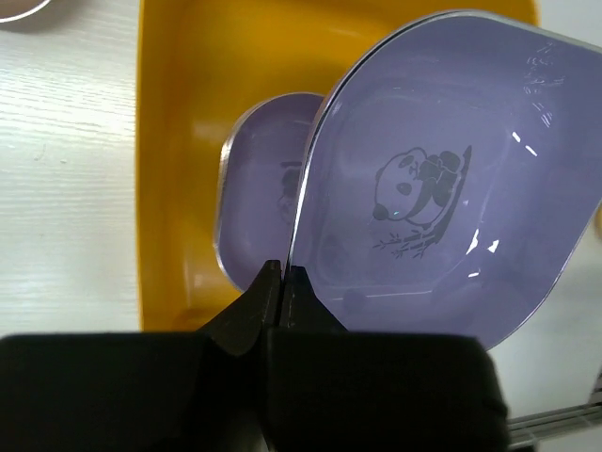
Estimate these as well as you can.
What distance is the orange-yellow plastic bin at (179, 141) from the camera at? Answer: 10.4 inches.
Guess how far the lavender plate at (451, 179) is from the lens. Answer: 7.9 inches.
How far away does pixel (325, 161) sit from the point where this was shot? Answer: 6.9 inches.
What distance separates pixel (236, 215) from the camera? Answer: 10.4 inches.
Can you estimate how far the lavender plate at (451, 179) is from pixel (236, 215)? Answer: 5.7 inches.
